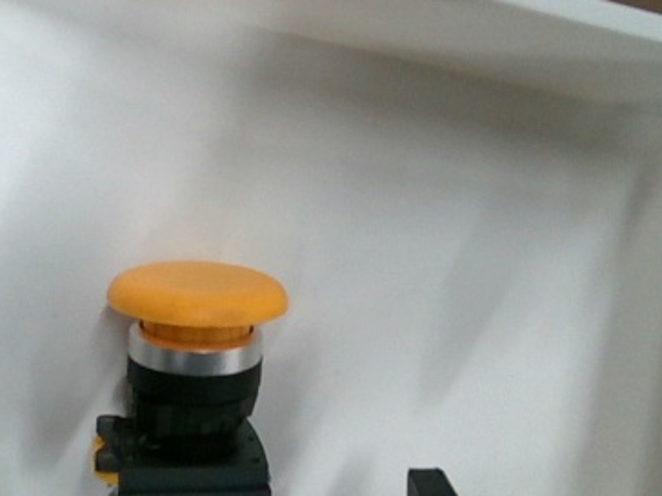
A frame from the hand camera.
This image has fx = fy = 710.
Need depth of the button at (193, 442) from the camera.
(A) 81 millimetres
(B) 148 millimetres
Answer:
(B) 148 millimetres
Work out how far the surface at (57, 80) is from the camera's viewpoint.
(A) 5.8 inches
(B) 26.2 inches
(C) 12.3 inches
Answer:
(A) 5.8 inches
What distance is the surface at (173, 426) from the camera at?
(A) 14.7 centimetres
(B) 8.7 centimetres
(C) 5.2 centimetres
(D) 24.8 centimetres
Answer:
(A) 14.7 centimetres
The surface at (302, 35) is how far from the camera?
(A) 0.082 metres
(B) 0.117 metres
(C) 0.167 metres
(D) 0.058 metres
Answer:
(C) 0.167 metres
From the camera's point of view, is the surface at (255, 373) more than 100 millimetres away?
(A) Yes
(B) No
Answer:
(A) Yes
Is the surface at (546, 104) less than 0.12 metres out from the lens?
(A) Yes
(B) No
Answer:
(B) No
